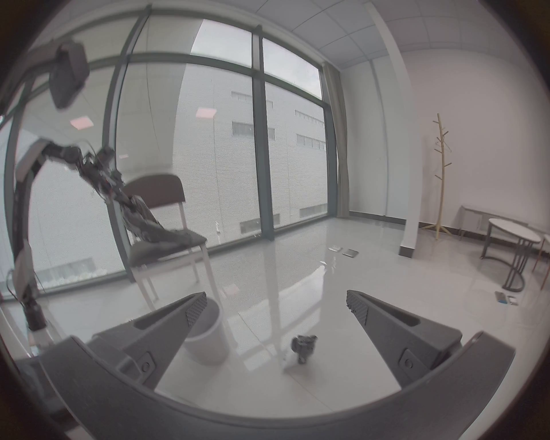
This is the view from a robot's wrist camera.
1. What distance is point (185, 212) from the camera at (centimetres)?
I'd say 128.3 cm.
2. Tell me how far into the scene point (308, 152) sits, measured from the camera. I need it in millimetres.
Close to 2137 mm.
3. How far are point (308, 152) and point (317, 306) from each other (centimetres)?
I get 209.7 cm.
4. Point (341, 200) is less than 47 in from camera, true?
no
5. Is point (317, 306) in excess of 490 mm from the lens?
yes
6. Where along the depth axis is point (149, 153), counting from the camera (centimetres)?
The depth is 98.4 cm.
